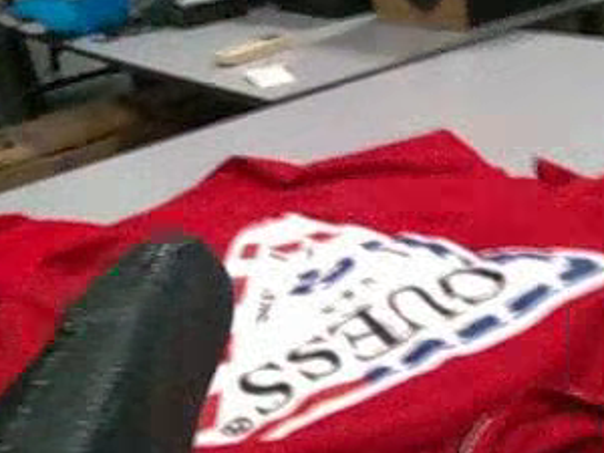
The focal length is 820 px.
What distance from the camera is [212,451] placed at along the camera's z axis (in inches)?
12.73

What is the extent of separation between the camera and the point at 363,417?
0.328 metres

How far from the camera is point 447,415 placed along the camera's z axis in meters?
0.324

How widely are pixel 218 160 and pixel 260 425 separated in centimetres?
46.5

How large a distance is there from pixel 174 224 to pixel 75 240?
0.223 ft

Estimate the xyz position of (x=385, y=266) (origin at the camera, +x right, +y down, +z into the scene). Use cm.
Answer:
(4.5, 2.2, 44.0)

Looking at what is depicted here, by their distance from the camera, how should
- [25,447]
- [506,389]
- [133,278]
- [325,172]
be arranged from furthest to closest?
[325,172], [506,389], [133,278], [25,447]

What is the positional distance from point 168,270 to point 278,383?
29.6 centimetres

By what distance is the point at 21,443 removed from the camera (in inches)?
2.53

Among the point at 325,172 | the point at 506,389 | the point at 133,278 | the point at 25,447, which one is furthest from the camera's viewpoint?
the point at 325,172

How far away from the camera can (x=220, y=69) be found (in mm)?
1142

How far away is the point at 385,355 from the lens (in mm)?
376

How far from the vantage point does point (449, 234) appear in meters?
0.472

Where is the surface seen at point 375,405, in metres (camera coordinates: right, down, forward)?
(0.030, 0.074, 0.338)

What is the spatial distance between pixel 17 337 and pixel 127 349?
0.399 m

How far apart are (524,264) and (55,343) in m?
0.367

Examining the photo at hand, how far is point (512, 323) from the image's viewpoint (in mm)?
379

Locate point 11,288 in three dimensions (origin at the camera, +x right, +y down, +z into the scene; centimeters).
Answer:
(-18.0, 3.9, 52.0)

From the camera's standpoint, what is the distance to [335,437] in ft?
1.026

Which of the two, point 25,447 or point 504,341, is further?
point 504,341

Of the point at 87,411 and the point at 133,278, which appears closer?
the point at 87,411

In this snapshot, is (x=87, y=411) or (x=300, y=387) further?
(x=300, y=387)

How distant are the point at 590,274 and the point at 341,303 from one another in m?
0.125
